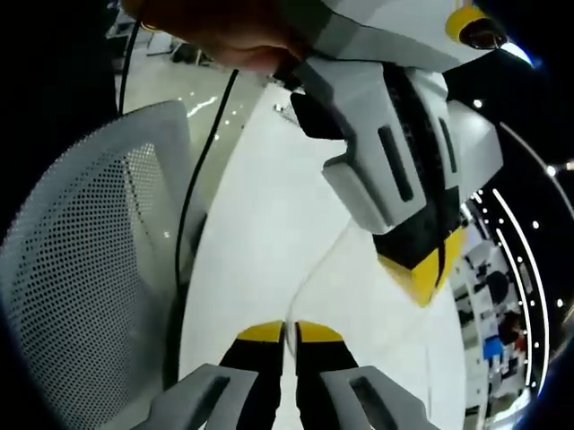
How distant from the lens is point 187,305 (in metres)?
0.177

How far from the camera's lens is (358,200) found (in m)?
0.064

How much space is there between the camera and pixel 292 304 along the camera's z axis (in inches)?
9.90

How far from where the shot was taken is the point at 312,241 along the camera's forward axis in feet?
1.133

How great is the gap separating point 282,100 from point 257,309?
3.512ft

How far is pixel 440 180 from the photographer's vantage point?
0.219ft

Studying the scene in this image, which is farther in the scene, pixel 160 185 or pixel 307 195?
pixel 307 195

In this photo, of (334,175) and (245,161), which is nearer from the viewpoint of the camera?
(334,175)

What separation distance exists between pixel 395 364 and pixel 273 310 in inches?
11.70

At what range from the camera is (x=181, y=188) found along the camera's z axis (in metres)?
0.204

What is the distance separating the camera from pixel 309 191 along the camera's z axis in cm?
44.2

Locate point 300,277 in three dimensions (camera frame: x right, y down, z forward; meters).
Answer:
(0.020, 0.075, 0.285)

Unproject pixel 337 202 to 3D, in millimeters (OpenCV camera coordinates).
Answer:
(130, -67, 486)

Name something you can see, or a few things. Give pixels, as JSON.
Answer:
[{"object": "black cable", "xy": [196, 170]}]

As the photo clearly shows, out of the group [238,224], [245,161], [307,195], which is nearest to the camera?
[238,224]

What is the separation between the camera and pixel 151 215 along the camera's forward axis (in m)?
0.164

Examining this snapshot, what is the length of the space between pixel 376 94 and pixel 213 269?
0.762 feet

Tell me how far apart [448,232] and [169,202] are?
0.252 meters
